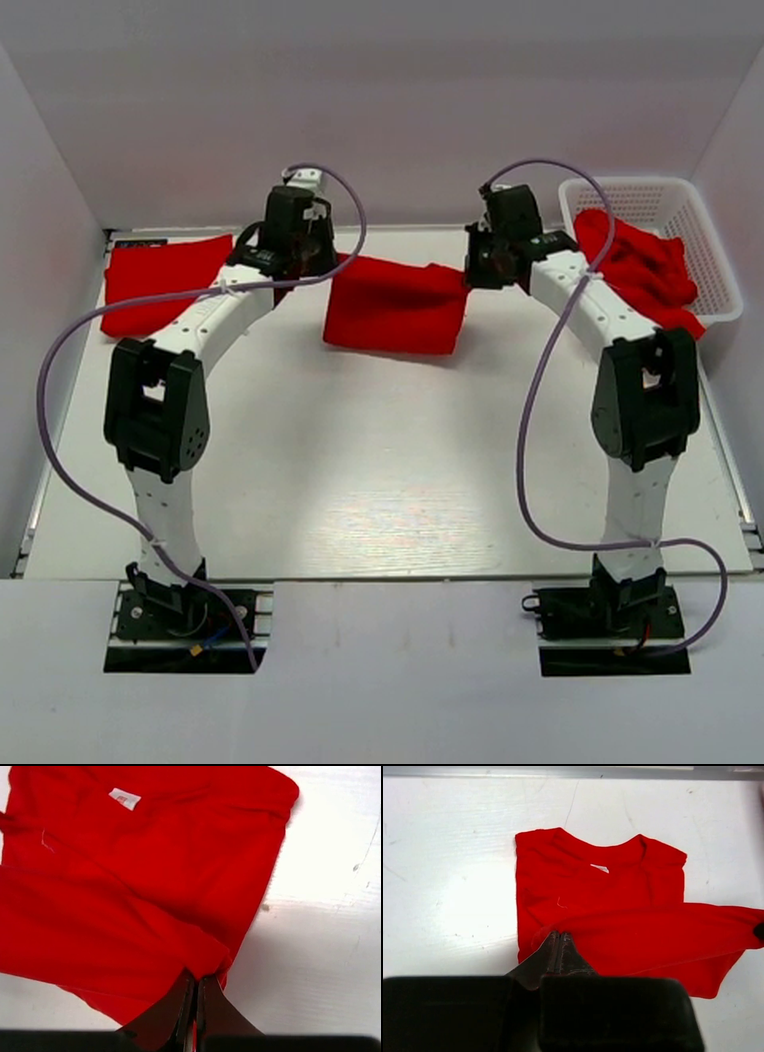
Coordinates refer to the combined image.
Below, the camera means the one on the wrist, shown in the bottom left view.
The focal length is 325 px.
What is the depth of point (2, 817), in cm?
29.5
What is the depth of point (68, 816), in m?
0.29
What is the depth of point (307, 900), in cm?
25.2
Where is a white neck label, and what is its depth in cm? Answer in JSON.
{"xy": [124, 797], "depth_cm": 27.5}
